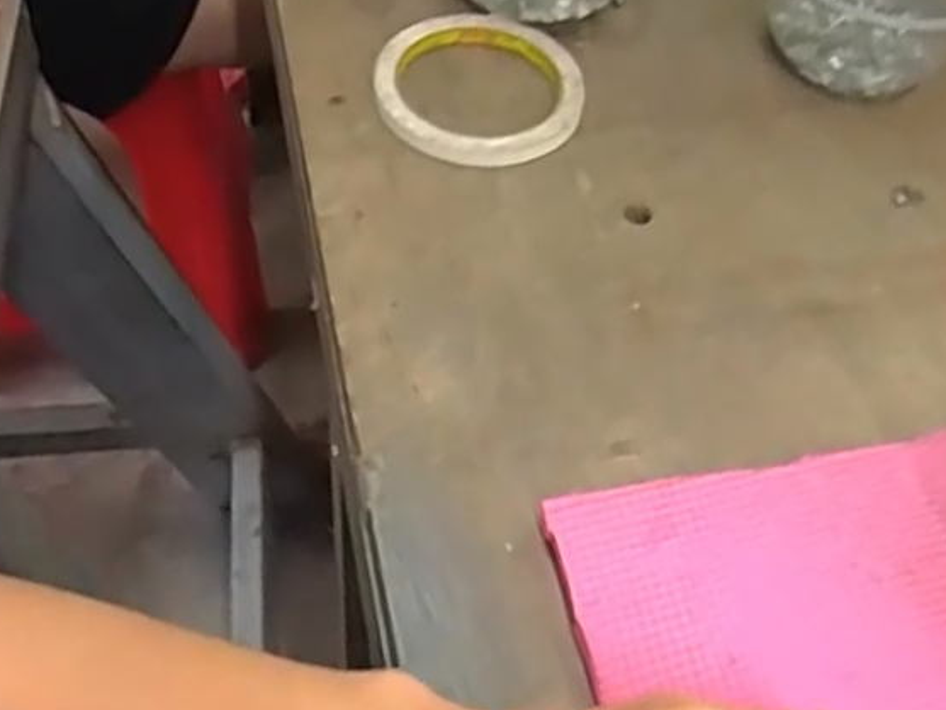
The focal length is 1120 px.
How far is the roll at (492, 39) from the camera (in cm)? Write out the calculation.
Endpoints: (373, 90), (584, 90)
True size ≈ 10.0 cm
Size in pixels = 584 − 373 = 211 px
Distance = focal length × true size ÷ size in pixels = 1120 × 10.0 ÷ 211 = 53.1 cm
